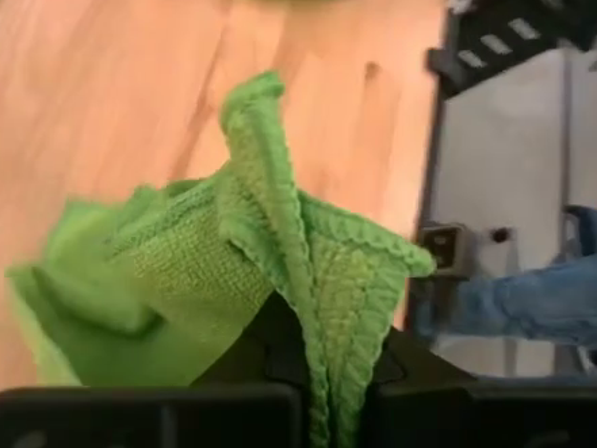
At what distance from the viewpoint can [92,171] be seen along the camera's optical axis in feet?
0.90

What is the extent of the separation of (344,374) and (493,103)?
2.22 meters

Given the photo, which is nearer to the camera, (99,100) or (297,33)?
(99,100)

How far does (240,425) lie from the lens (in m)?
0.04

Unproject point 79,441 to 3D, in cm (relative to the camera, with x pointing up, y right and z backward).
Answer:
(-1.8, -1.8, -3.5)

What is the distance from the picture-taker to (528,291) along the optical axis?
1.01 metres

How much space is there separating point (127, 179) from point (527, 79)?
2397 mm

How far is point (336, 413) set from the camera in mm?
67

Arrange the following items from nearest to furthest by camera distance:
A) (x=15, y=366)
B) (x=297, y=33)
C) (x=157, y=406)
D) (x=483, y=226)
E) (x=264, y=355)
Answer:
(x=157, y=406)
(x=264, y=355)
(x=15, y=366)
(x=297, y=33)
(x=483, y=226)

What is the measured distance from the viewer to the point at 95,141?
278 mm

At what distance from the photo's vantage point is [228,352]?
6.7 cm

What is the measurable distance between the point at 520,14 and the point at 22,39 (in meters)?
0.63

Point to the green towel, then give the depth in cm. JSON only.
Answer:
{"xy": [321, 329], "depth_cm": 7.3}

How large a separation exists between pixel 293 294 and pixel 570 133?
2697 mm

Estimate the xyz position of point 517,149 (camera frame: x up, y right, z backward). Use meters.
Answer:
(0.340, 0.996, -2.063)

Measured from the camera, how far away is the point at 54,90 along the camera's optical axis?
27.0 cm

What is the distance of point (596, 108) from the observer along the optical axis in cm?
253.2

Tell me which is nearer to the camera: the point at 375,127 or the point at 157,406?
the point at 157,406
